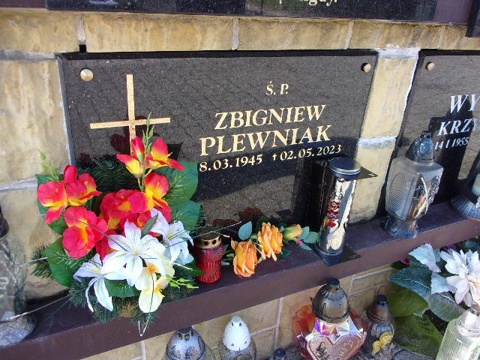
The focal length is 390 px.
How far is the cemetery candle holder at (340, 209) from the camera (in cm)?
87.2
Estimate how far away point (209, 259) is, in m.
0.873
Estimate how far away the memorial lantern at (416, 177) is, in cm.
111.1
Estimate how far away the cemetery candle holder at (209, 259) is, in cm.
90.3
